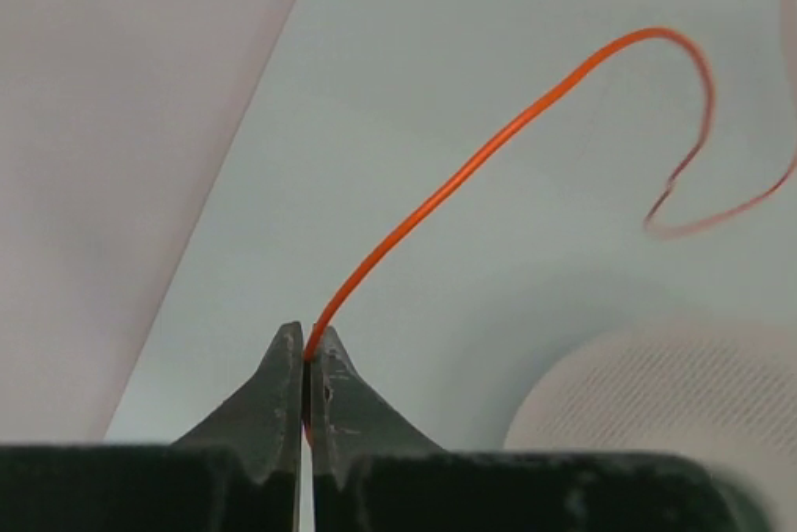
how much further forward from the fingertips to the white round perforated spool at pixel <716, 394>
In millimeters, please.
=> 56 millimeters
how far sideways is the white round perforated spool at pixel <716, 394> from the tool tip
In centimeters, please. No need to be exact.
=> Right: 20 centimeters
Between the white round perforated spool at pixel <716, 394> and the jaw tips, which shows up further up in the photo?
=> The jaw tips
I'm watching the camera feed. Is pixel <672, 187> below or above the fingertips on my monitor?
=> Above
